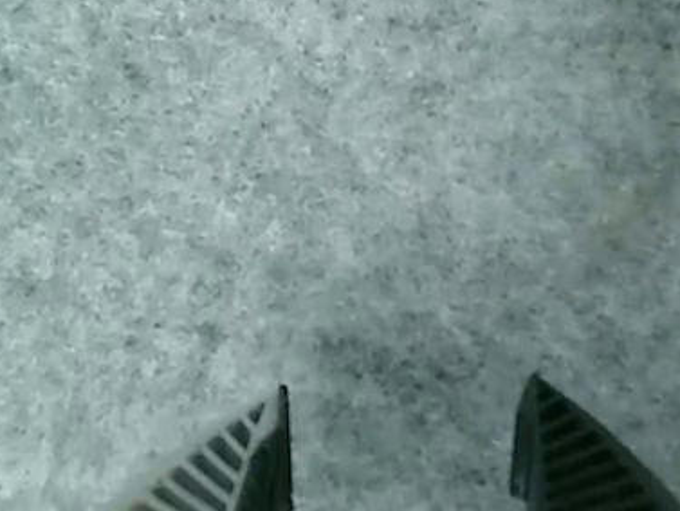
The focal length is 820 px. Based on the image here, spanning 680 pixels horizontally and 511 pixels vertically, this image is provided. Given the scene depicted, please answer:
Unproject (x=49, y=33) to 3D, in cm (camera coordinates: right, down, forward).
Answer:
(-4.3, -3.3, 12.3)

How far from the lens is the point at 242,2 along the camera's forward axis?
0.124 m

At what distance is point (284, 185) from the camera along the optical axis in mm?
124

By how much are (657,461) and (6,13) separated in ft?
0.391

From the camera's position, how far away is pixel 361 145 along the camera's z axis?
0.125 metres

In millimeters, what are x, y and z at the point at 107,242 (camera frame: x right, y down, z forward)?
(-34, -2, 123)

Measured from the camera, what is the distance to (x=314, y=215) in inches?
4.89

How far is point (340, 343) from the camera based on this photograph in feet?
0.407

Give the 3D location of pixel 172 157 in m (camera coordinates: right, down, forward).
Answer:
(-0.025, -0.015, 0.124)

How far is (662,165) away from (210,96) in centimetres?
7.0

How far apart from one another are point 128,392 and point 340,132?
50 mm

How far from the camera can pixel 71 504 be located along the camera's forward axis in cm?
12.2

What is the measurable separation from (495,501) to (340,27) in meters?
0.075

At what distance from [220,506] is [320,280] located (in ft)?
0.135

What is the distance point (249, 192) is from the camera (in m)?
0.124

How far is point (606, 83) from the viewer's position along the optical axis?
0.126m

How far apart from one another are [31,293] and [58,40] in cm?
3.7

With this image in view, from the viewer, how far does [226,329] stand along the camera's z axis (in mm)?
123
